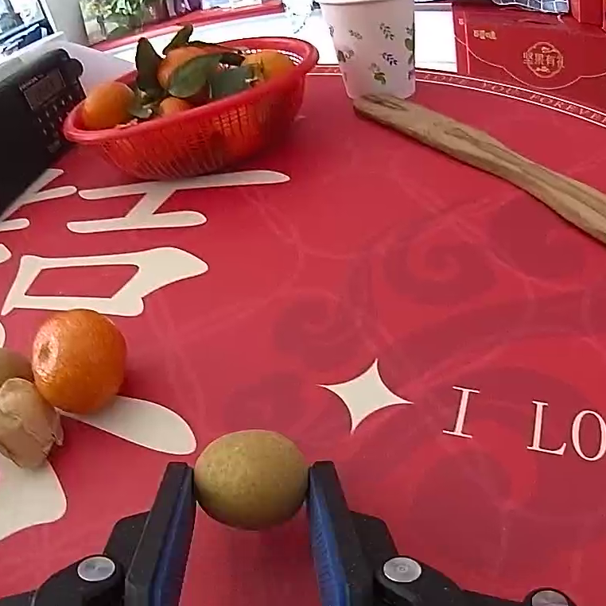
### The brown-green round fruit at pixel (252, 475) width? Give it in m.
0.026 meters

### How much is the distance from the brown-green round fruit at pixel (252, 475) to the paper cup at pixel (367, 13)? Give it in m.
0.290 meters

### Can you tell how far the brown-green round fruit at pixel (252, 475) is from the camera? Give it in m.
0.107 meters

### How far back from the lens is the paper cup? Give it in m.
0.251 meters

